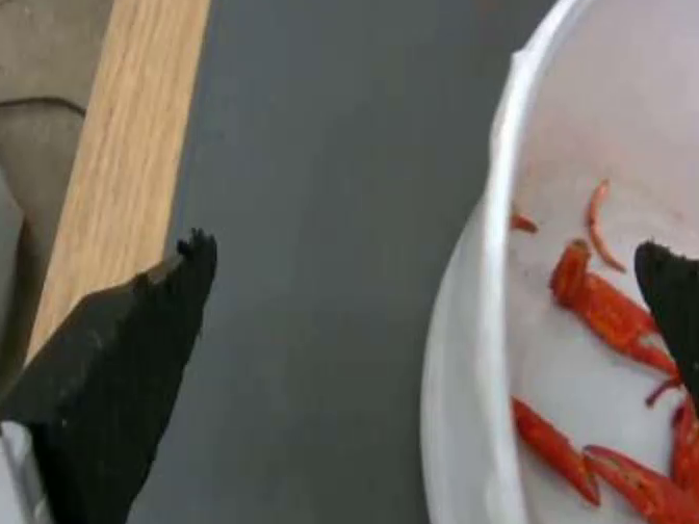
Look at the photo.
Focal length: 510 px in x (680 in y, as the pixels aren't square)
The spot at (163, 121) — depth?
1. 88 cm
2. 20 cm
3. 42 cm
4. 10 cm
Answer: 2. 20 cm
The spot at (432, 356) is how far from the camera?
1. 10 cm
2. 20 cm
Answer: 2. 20 cm
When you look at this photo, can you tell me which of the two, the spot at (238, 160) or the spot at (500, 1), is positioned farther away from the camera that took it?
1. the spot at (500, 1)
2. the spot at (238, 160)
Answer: 1. the spot at (500, 1)
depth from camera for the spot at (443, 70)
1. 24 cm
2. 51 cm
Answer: 1. 24 cm
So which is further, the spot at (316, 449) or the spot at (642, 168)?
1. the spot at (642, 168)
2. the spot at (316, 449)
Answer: 1. the spot at (642, 168)
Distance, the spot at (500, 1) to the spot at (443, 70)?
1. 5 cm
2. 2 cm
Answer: 1. 5 cm
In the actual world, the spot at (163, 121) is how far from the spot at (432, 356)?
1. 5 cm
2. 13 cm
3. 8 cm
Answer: 2. 13 cm
